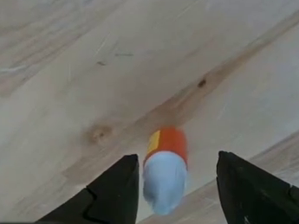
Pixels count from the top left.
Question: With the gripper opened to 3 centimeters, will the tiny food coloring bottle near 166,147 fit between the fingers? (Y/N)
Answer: Y.

